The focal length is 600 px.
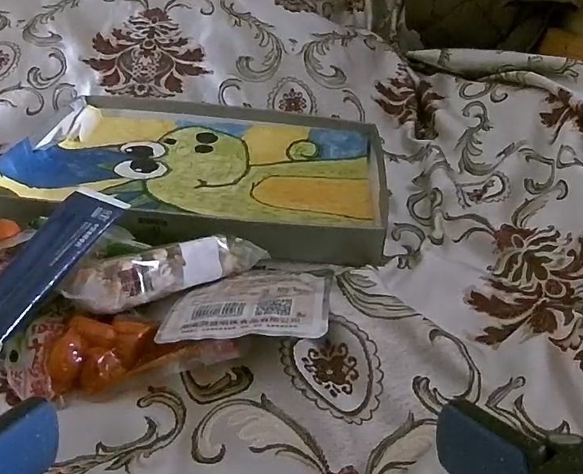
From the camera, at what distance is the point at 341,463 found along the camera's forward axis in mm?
286

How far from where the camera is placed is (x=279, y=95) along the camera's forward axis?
74.4cm

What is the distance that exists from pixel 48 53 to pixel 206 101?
223 mm

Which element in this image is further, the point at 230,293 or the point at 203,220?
the point at 203,220

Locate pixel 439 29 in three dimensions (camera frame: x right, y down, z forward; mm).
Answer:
(242, -334, 899)

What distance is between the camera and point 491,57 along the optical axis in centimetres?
75.9

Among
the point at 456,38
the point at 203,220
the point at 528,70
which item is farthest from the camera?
the point at 456,38

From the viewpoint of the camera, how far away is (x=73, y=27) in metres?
0.745

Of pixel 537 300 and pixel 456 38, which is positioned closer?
pixel 537 300

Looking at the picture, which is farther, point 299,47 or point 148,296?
point 299,47

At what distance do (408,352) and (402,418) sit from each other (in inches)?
1.95

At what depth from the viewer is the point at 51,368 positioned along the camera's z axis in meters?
0.318

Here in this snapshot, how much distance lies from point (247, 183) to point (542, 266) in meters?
0.291

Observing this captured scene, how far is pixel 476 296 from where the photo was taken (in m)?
0.420

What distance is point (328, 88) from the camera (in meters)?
0.759

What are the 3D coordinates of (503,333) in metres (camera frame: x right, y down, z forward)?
(0.146, 0.065, 0.385)

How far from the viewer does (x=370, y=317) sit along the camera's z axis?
37.7cm

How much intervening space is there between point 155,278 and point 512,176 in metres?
0.374

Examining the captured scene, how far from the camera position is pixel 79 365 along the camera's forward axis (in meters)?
0.323

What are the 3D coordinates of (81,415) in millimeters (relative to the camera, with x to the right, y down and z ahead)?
(-115, 98, 303)

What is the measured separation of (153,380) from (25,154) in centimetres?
33.0

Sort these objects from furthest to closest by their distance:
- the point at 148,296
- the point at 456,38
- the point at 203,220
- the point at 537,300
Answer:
the point at 456,38, the point at 203,220, the point at 537,300, the point at 148,296

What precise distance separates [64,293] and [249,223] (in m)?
0.158
